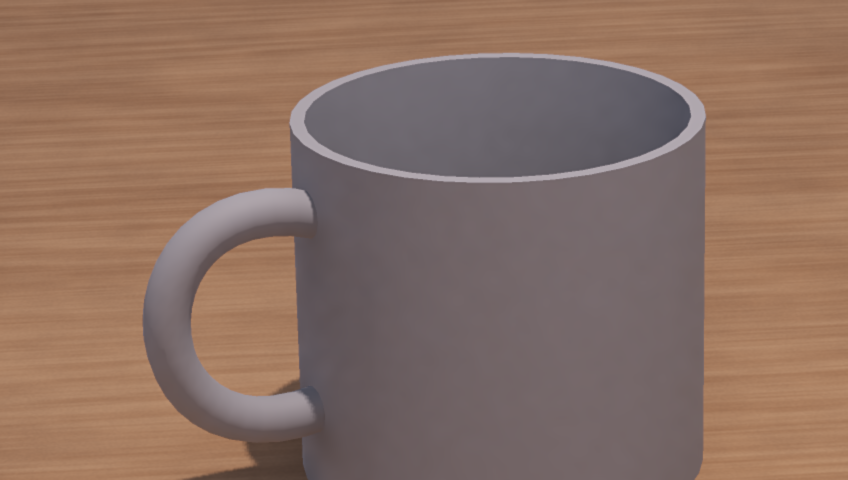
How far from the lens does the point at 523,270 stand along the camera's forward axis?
0.645m

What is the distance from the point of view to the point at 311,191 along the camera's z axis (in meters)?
0.664

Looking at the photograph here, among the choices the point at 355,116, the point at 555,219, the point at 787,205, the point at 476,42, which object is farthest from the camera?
the point at 476,42

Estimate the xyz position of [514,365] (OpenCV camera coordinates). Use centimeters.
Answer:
(1.8, 2.5, 65.2)

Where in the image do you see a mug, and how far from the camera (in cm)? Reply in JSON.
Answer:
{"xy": [472, 276], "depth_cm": 64.6}

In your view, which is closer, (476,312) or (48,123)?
(476,312)

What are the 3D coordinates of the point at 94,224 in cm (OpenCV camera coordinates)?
(-8.7, -0.4, 85.1)

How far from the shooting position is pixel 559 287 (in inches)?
25.49

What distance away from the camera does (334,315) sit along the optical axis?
667 mm

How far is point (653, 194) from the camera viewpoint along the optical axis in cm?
65.3

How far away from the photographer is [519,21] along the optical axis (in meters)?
1.018

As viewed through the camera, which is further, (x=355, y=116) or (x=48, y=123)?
(x=48, y=123)

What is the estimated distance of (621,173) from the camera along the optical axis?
645 mm

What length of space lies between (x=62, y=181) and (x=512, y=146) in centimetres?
19.9

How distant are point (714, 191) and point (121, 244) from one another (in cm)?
15.9

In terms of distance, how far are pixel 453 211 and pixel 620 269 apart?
0.122 feet

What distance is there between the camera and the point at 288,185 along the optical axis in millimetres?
876

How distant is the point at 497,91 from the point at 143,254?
145mm
